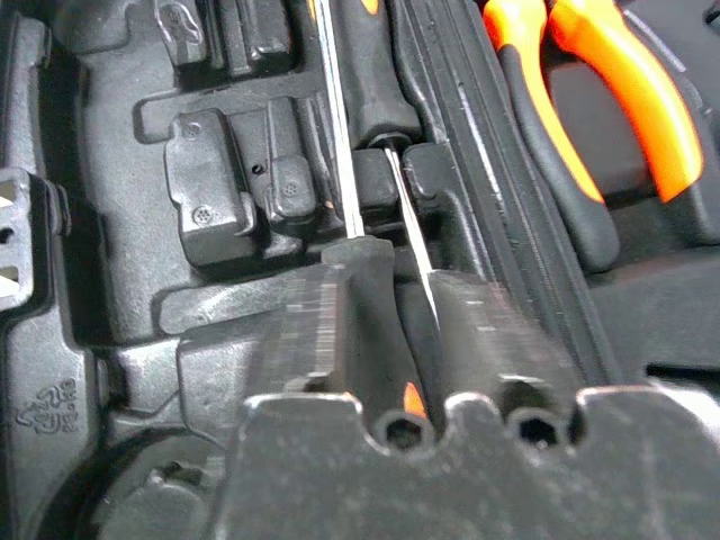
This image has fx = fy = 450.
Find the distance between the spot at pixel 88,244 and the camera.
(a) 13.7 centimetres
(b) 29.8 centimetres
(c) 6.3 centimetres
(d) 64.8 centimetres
(a)
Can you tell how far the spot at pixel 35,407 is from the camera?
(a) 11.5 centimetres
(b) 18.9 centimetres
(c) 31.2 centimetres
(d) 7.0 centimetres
(a)
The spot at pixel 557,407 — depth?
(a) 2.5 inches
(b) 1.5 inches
(a)
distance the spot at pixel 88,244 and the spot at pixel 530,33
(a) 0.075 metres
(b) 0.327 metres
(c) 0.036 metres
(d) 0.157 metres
(d)
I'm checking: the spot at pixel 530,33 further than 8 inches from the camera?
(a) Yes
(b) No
(b)
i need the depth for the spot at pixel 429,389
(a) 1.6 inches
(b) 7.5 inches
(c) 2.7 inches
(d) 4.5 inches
(d)
